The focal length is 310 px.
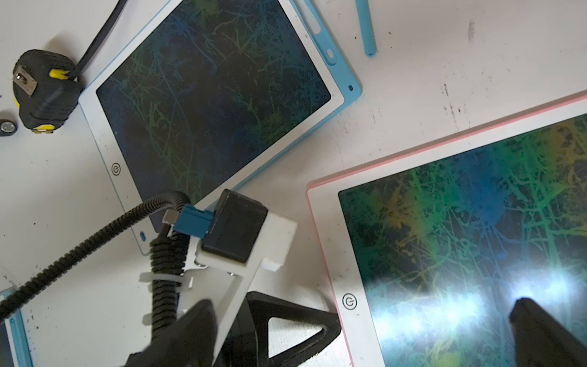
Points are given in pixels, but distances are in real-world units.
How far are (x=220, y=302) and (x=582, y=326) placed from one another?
0.23 m

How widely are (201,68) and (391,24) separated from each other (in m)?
0.18

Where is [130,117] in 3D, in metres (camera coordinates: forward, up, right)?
(0.360, 0.067, -0.165)

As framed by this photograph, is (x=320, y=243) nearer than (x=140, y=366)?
No

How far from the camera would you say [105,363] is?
408mm

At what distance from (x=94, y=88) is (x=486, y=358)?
448 millimetres

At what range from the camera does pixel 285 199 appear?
0.932 feet

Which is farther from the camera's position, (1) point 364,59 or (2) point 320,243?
(2) point 320,243

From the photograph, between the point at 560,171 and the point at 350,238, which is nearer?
the point at 560,171

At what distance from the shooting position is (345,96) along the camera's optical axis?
0.25 metres

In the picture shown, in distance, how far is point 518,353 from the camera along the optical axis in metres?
0.09

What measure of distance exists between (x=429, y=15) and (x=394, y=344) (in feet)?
0.79

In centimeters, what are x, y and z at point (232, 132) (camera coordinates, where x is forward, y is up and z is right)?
(30.1, 4.5, -5.3)

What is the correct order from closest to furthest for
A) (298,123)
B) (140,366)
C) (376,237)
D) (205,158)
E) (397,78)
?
(140,366) < (397,78) < (376,237) < (298,123) < (205,158)

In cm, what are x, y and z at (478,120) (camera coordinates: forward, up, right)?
(20.1, 4.2, 13.3)

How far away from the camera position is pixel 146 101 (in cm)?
34.7

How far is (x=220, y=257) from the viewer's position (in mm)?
179

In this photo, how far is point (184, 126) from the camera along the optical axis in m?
0.33

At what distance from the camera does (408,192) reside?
9.03 inches

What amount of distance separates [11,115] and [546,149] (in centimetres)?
58.2

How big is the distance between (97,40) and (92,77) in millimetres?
40

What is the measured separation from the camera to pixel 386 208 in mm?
239

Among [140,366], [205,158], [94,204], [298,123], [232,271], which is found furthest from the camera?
[94,204]
